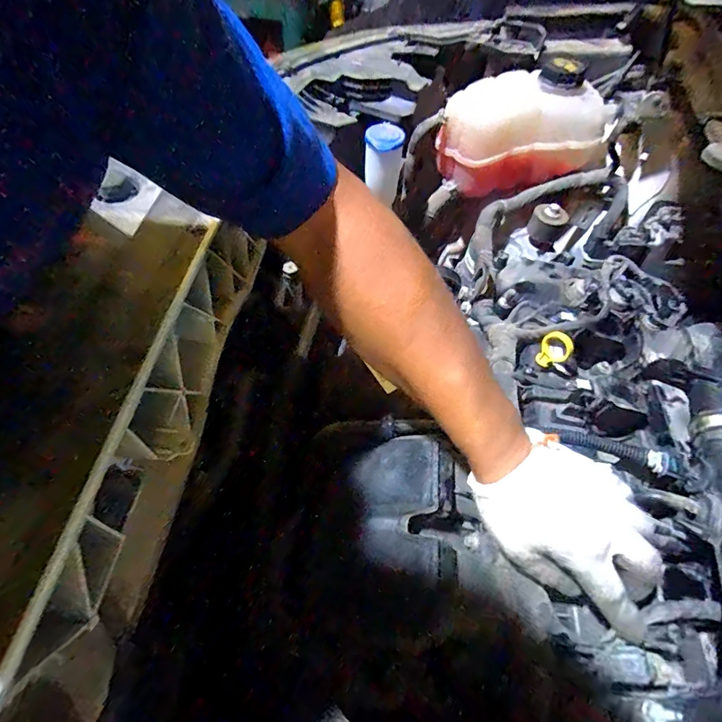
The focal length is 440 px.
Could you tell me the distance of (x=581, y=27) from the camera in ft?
2.332

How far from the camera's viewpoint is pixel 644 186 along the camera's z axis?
629 millimetres

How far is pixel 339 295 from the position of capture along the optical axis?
1.083 ft

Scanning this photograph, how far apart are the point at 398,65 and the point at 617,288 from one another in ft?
1.401

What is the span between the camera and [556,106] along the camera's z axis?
614 millimetres

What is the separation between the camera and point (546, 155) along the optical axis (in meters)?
0.645

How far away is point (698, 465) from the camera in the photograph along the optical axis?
0.384 meters

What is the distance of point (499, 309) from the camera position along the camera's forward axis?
57.1 centimetres

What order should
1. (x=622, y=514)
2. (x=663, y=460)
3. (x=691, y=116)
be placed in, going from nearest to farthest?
(x=622, y=514) < (x=663, y=460) < (x=691, y=116)

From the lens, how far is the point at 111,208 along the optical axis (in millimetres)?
478

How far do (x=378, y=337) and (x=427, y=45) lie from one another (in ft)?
1.812

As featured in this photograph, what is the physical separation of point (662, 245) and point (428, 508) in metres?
0.541

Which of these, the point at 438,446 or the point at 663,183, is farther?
the point at 663,183

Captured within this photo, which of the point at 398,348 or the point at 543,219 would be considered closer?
the point at 398,348

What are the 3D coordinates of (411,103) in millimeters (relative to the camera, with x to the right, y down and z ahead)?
(72, -365, 621)

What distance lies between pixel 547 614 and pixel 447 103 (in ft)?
2.231

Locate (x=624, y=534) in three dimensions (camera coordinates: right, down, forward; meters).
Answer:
(0.192, 0.126, 0.318)

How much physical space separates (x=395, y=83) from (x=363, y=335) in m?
0.466

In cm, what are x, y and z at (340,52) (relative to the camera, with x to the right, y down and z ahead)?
(-2.9, -44.1, 62.4)

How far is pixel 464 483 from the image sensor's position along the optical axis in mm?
414

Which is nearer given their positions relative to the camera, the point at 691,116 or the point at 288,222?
the point at 288,222

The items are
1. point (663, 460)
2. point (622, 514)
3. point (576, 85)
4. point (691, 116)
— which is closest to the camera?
point (622, 514)

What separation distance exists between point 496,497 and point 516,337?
250 millimetres
